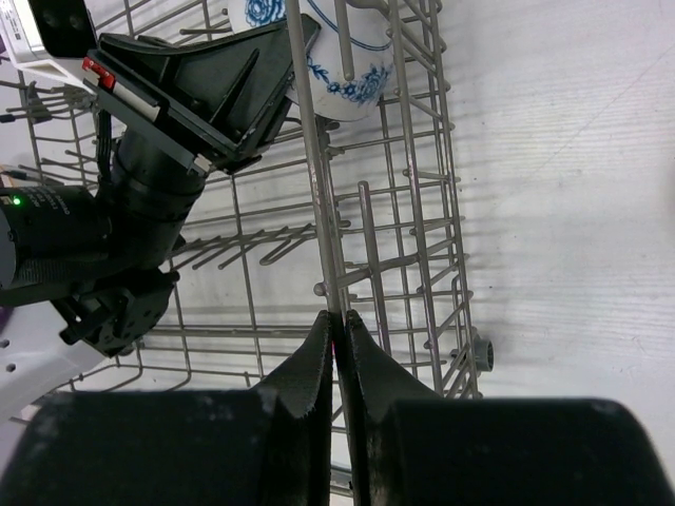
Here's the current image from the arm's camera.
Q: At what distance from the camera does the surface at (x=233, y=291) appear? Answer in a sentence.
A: It's 18.8 inches away.
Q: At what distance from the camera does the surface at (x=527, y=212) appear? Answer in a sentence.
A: It's 12.9 inches away.
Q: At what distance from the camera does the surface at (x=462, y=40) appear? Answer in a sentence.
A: It's 12.8 inches away.
